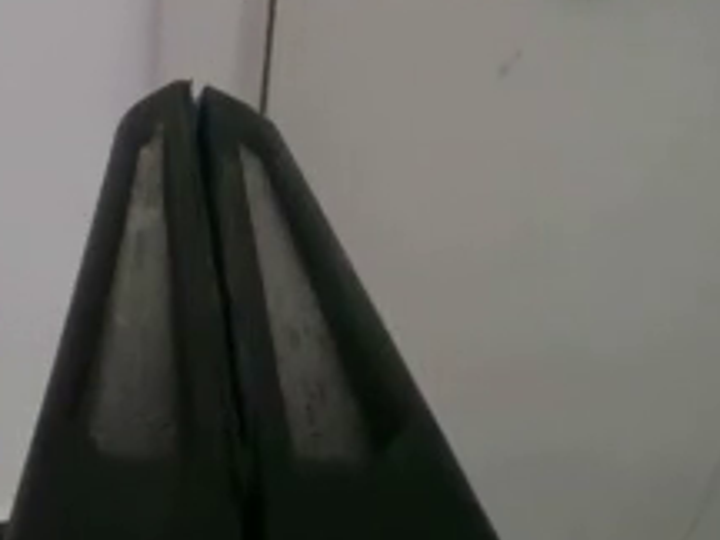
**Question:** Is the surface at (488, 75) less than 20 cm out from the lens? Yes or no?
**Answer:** no

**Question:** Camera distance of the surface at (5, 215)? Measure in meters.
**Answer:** The surface at (5, 215) sits about 0.616 m away.

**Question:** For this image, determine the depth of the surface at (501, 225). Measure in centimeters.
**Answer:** The depth is 38.3 cm.

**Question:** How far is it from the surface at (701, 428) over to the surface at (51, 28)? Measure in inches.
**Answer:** My estimate is 14.0 in.

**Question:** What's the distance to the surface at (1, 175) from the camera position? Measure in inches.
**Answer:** The depth is 23.5 in.

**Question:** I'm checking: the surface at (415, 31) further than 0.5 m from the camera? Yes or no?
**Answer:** no

